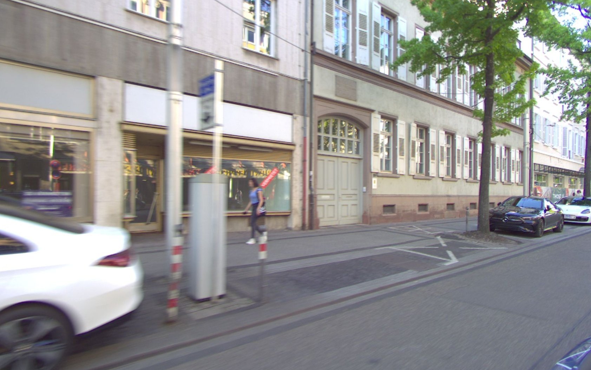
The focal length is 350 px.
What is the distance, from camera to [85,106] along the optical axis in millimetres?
7765

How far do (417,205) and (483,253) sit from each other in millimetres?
7643

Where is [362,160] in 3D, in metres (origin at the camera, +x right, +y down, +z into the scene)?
(2.80, -0.96, 14.59)

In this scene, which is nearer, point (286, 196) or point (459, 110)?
point (286, 196)

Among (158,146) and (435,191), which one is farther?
(435,191)

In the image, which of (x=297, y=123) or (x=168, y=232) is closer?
(x=168, y=232)

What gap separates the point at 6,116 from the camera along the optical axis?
22.4 feet

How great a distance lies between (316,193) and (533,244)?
6.76m

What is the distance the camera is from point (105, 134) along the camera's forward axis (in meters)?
7.95

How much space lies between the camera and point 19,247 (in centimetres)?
282

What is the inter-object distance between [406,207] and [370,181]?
2.75m

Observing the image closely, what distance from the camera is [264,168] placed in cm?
1290

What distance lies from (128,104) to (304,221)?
6359mm

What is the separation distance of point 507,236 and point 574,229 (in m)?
6.02

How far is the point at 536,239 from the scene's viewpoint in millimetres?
11619

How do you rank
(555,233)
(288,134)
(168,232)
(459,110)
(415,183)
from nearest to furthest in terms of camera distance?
(168,232) → (288,134) → (555,233) → (415,183) → (459,110)

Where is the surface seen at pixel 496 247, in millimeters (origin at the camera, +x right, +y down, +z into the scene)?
(5688, 1698, 9972)

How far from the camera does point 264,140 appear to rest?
10.8 metres

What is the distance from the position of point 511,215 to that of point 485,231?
210 cm

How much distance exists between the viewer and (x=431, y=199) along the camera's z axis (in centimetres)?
1750

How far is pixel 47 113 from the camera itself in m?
7.25

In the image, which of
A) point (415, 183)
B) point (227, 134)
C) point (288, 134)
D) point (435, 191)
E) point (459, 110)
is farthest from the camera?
point (459, 110)

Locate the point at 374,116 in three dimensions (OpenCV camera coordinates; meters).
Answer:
(3.25, -2.72, 14.53)
